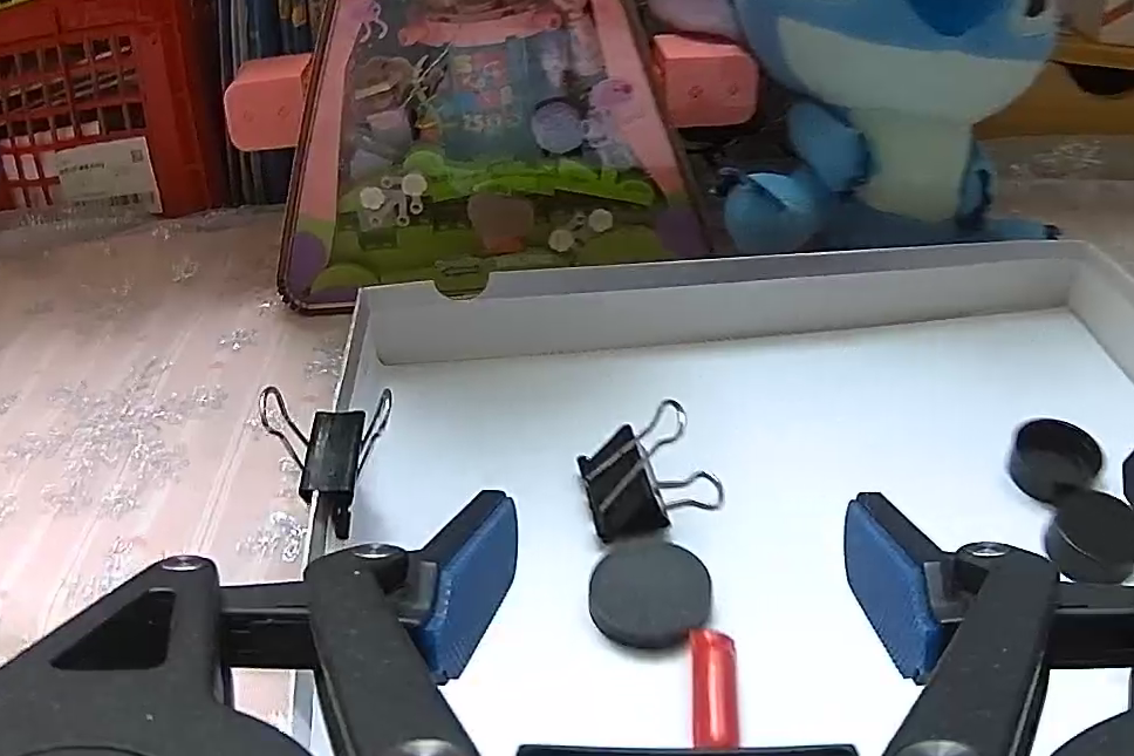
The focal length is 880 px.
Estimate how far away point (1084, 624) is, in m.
0.087
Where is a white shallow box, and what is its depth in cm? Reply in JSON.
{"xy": [825, 376], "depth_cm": 31.9}
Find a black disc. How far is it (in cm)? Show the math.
Pixel: (649, 593)
Endpoints: (589, 594), (710, 594)
Size in the image = 710 - 589 = 121 px
Physical size ≈ 3.2 cm
Distance = focal length × physical size / size in the image = 880 × 3.2 / 121 = 23.3 cm
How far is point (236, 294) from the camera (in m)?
0.343
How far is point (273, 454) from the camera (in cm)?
26.6
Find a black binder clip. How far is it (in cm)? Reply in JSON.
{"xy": [623, 488], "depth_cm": 25.1}
